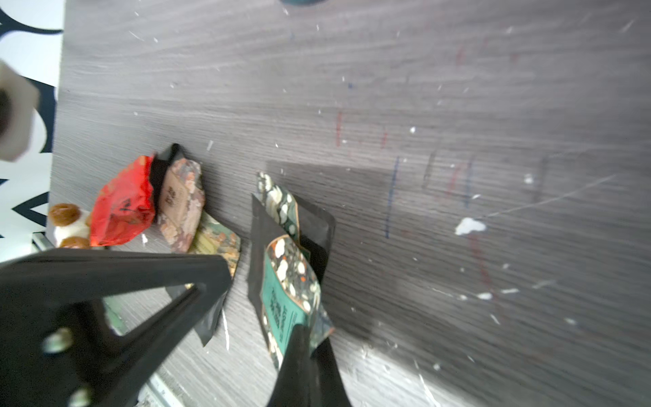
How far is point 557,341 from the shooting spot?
86 millimetres

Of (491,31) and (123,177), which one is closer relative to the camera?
(491,31)

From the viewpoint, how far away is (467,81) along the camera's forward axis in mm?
101

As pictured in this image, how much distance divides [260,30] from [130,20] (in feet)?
0.666

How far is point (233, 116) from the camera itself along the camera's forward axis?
171 mm

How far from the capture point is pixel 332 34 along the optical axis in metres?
0.133

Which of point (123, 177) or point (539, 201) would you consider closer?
point (539, 201)

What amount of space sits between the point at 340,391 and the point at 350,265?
0.199ft

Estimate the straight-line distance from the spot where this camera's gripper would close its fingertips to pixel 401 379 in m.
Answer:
0.054

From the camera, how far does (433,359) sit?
4.16 inches

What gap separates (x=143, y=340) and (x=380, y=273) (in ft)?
0.362

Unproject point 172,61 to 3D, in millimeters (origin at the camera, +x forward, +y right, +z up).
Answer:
(210, -131, 124)

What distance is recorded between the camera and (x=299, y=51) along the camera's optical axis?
0.471ft

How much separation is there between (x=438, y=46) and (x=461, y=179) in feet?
0.194

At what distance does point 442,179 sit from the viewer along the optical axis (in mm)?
105

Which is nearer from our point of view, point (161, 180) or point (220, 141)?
point (220, 141)

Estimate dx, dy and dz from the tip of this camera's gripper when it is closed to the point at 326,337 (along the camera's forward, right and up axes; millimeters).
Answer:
(-11, 4, 5)

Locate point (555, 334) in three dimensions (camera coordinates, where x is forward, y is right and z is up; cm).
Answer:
(8.6, 9.2, -4.6)

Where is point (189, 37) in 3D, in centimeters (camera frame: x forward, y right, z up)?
(19.8, -10.8, 13.6)

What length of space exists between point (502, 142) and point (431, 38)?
0.183ft

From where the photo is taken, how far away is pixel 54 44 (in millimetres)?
390

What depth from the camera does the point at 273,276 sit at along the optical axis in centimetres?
11.0

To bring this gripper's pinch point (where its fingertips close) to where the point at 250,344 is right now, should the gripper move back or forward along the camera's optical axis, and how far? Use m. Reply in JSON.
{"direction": "forward", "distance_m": 0.065}

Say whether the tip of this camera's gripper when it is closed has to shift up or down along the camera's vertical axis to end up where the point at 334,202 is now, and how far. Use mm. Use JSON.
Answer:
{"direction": "up", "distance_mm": 52}

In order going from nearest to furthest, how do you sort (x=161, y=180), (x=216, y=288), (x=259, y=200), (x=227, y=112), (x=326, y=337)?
1. (x=326, y=337)
2. (x=216, y=288)
3. (x=259, y=200)
4. (x=227, y=112)
5. (x=161, y=180)

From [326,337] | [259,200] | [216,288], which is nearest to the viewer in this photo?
[326,337]

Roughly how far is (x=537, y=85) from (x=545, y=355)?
0.320 feet
